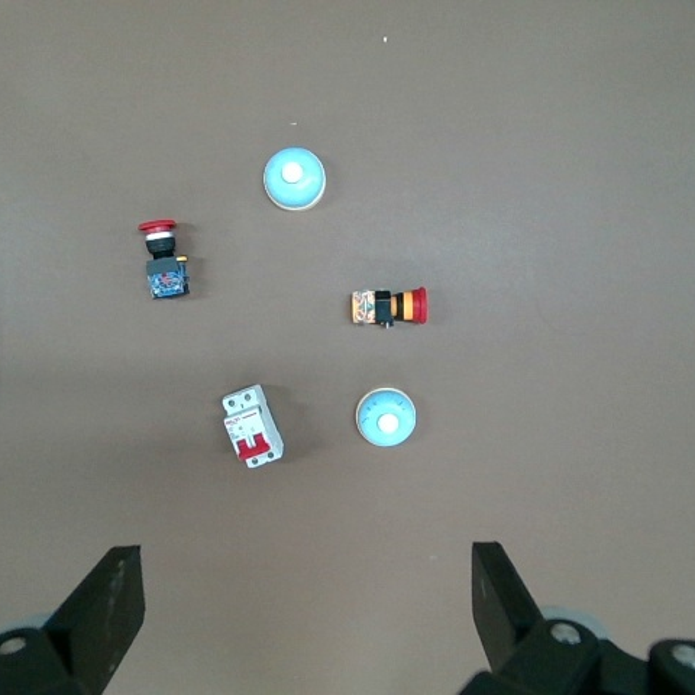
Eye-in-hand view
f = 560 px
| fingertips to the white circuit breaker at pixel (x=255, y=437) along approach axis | 37.8 cm |
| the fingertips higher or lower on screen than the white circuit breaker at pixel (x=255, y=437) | lower |
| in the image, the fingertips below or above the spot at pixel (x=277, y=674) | above |
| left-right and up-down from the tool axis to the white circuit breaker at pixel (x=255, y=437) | left 7.1 cm, down 7.0 cm |
